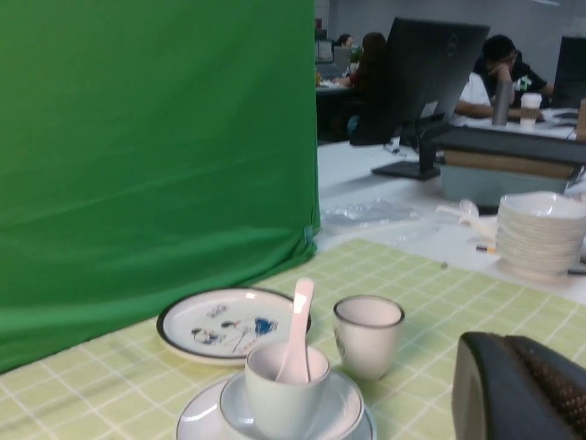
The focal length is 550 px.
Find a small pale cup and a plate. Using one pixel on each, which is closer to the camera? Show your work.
Small pale cup: pixel (367, 315), depth ≈ 62.2 cm
Plate: pixel (215, 322), depth ≈ 70.5 cm
Comparison: 62.2 < 70.5
Closer: small pale cup
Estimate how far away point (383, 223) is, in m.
1.127
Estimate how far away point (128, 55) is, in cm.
63.1
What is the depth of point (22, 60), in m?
0.553
